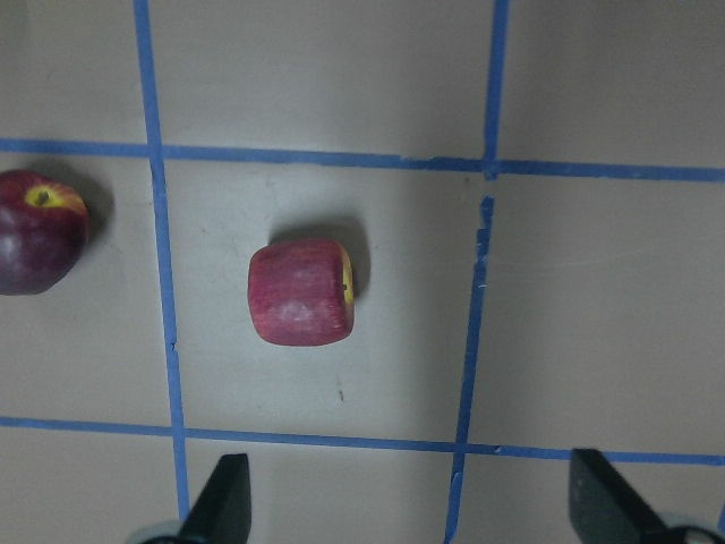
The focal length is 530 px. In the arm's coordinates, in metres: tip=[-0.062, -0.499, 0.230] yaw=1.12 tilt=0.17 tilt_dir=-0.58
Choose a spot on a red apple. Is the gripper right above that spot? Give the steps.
Red apple: at (43, 214)
Spot straight below the gripper: (390, 258)
Error right in the image ≈ -0.228 m
Error up in the image ≈ 0.046 m
Image right, in the arm's axes = (cos(yaw), sin(yaw)) = (cos(1.12), sin(1.12)) = (0.436, 0.900)
Image up, in the arm's axes = (-sin(yaw), cos(yaw)) = (-0.900, 0.436)
Move = error right × image right + error up × image up = -0.228 × (0.436, 0.900) + 0.046 × (-0.900, 0.436) = (-0.141, -0.185) m
Goal = tip + move = (-0.062, -0.499) + (-0.141, -0.185) = (-0.203, -0.684) m
Distance to move = √((-0.141)² + (-0.185)²) = 0.233 m
Lined up (within 0.02 m)? 0.233 ≥ 0.02, so no
